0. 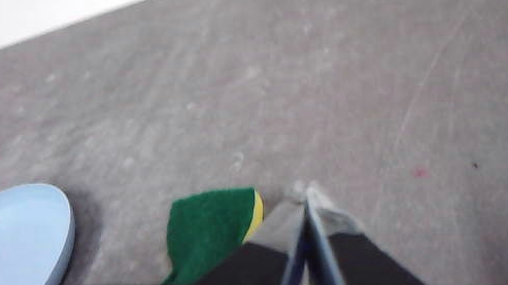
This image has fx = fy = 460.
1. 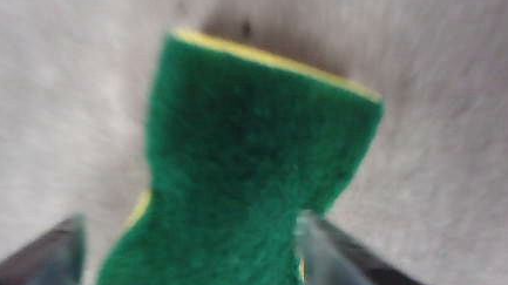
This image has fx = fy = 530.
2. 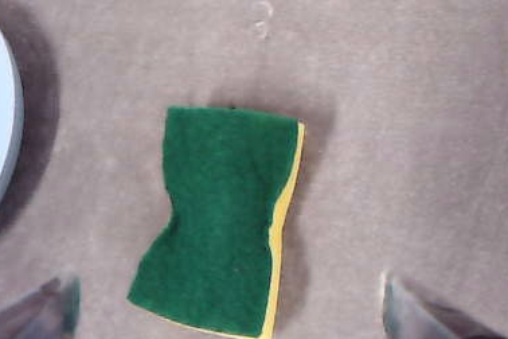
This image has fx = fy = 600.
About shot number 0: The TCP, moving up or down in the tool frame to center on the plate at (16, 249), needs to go 19.2 cm down.
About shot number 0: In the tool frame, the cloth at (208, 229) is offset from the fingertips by 6.6 cm to the left, 11.7 cm down and 14.7 cm forward.
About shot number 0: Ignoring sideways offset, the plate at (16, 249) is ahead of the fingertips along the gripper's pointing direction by 22.4 cm.
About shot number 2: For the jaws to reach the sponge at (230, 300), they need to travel 0.0 cm to the left, 7.4 cm down and 10.7 cm forward.
